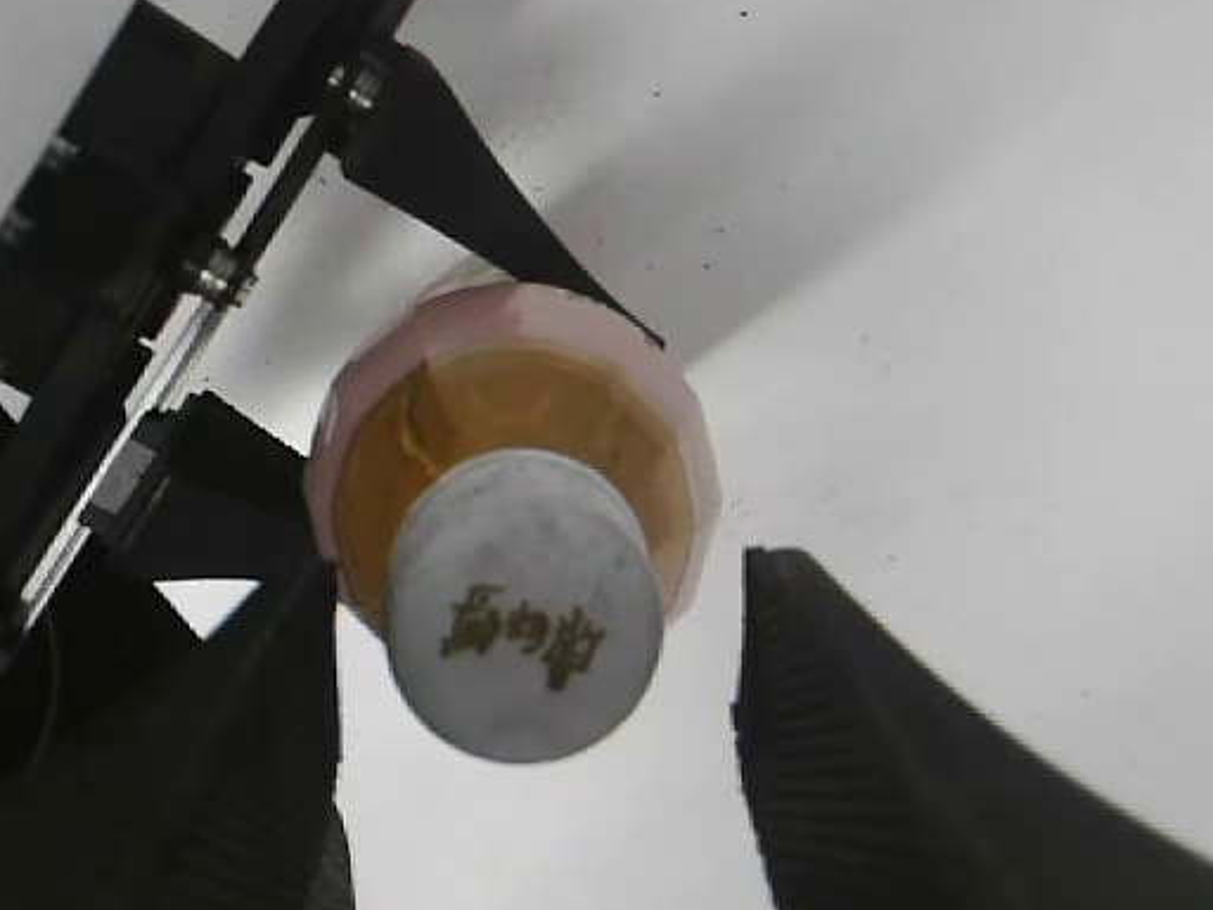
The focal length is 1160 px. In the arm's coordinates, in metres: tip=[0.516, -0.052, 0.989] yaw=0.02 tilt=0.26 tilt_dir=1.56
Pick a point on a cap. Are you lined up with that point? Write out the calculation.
Cap: at (527, 612)
Going straight down, the gripper lands at: (544, 641)
Gap right in the picture ~ -0.002 m
Gap up in the picture ~ 0.006 m
Picture right, in the arm's axes = (cos(yaw), sin(yaw)) = (cos(0.02), sin(0.02)) = (1.000, 0.020)
Picture up, in the arm's axes = (-sin(yaw), cos(yaw)) = (-0.020, 1.000)
Move = gap right * picture right + gap up * picture up = -0.002 * (1.000, 0.020) + 0.006 * (-0.020, 1.000) = (-0.002, 0.006) m
Goal = tip + move = (0.516, -0.052) + (-0.002, 0.006) = (0.514, -0.046) m
Distance to move = sqrt((-0.002)**2 + 0.006**2) = 0.006 m
Lined up (within 0.02 m)? 0.006 < 0.02, so yes
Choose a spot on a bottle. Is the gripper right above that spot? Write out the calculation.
Bottle: at (515, 475)
Going straight down, the gripper lands at: (544, 641)
Gap right in the picture ~ -0.003 m
Gap up in the picture ~ 0.018 m
Picture right, in the arm's axes = (cos(yaw), sin(yaw)) = (cos(0.02), sin(0.02)) = (1.000, 0.020)
Picture up, in the arm's axes = (-sin(yaw), cos(yaw)) = (-0.020, 1.000)
Move = gap right * picture right + gap up * picture up = -0.003 * (1.000, 0.020) + 0.018 * (-0.020, 1.000) = (-0.003, 0.018) m
Goal = tip + move = (0.516, -0.052) + (-0.003, 0.018) = (0.513, -0.034) m
Distance to move = sqrt((-0.003)**2 + 0.018**2) = 0.018 m
Lined up (within 0.02 m)? 0.018 < 0.02, so yes
